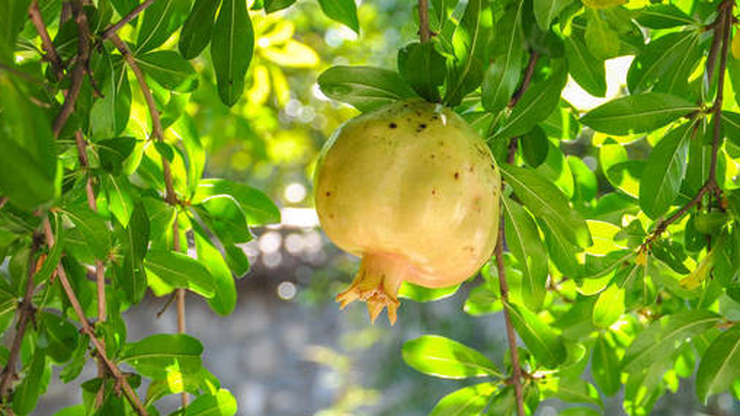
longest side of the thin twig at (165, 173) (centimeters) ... 19
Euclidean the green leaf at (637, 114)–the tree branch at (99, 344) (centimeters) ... 27
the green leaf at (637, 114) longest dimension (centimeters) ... 5
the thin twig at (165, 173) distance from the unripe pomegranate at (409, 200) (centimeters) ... 20
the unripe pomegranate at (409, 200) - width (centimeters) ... 9
